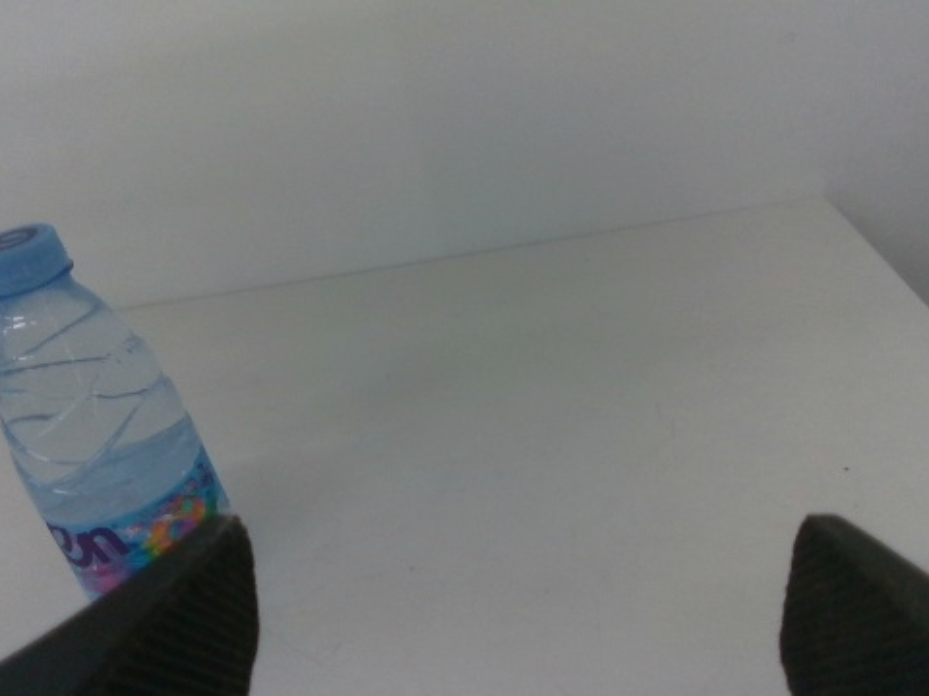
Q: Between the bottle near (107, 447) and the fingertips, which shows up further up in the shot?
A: the bottle near (107, 447)
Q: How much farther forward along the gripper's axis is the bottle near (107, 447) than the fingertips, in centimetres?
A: approximately 19.0 cm
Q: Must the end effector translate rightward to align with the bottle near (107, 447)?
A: no
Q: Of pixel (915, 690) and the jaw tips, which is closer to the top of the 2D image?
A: the jaw tips
